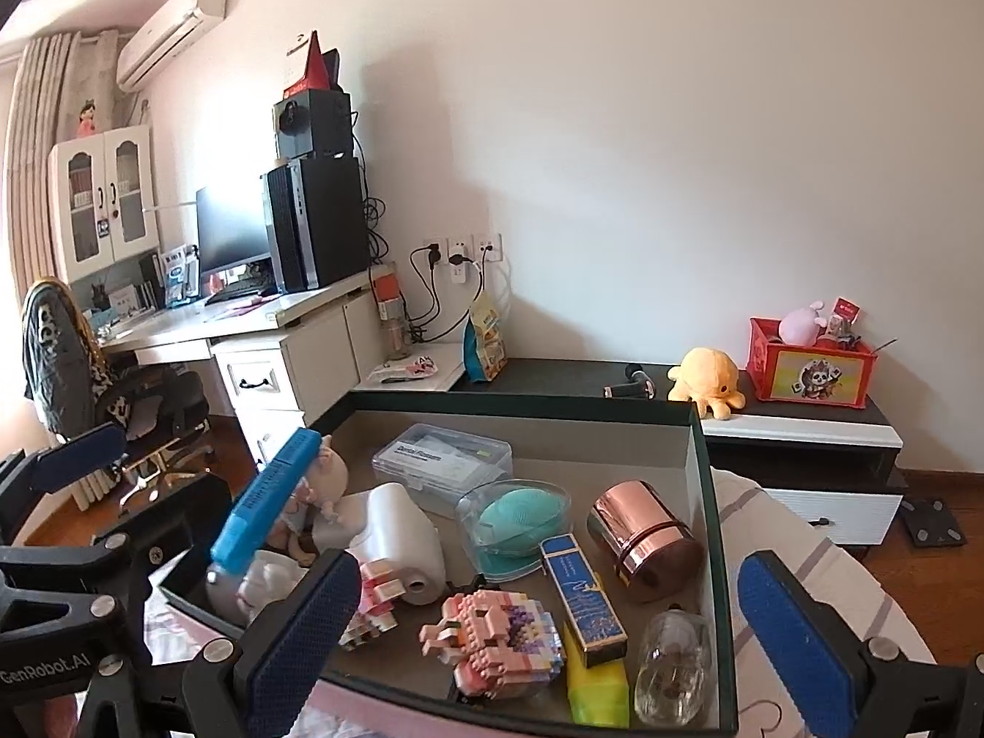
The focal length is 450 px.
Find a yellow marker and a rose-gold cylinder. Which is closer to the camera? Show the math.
Yellow marker: at (597, 691), depth ≈ 16.7 cm
Rose-gold cylinder: at (647, 537), depth ≈ 21.5 cm
Compare the depths: 16.7 < 21.5
Answer: yellow marker
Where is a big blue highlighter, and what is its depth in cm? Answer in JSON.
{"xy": [266, 504], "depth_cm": 21.2}
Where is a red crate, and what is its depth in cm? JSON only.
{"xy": [812, 365], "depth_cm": 99.5}
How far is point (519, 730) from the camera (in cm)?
12.7
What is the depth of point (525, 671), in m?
0.166
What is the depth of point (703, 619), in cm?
17.4
